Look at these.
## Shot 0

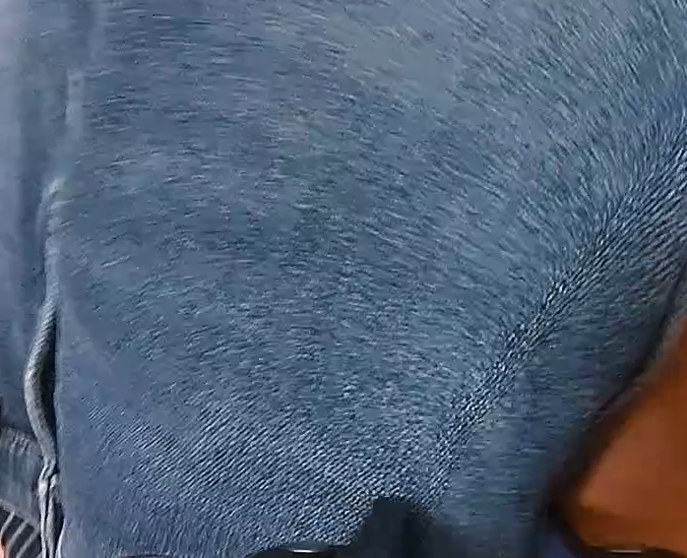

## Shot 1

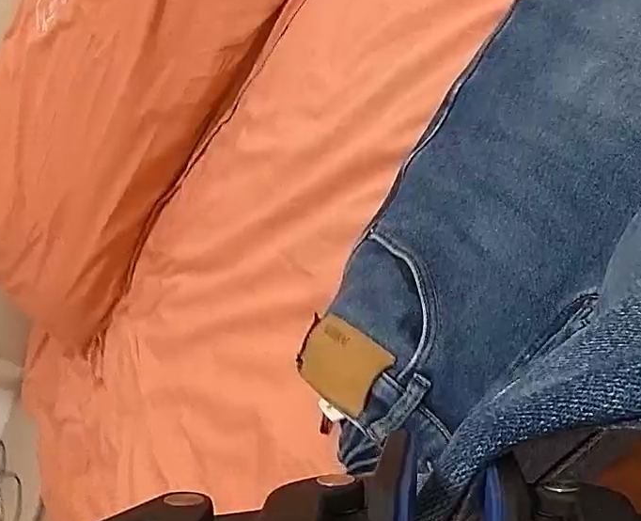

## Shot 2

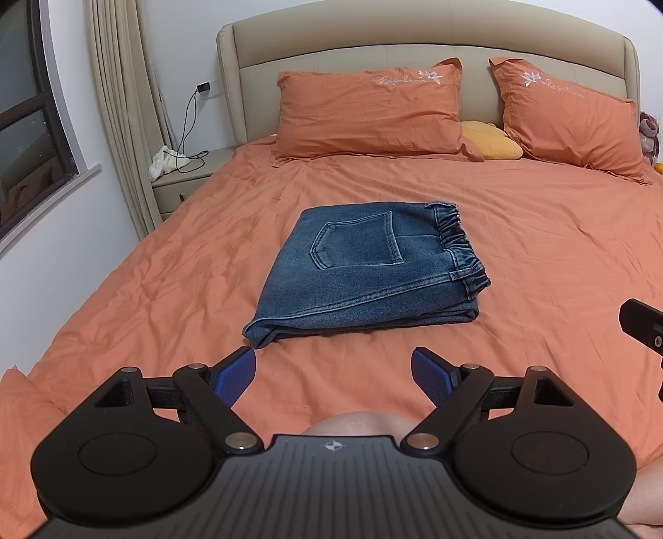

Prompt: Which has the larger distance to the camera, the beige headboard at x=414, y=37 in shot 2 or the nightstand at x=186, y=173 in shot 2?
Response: nightstand

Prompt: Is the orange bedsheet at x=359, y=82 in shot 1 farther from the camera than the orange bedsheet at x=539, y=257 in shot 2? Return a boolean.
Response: True

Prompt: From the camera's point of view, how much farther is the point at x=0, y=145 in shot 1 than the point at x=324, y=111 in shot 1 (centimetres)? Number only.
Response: 23.1

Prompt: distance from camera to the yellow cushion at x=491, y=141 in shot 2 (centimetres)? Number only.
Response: 86.7

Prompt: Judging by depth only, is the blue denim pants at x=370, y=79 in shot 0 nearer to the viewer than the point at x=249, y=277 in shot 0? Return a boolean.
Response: True

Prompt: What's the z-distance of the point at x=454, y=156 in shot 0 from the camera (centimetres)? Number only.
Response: 15.0

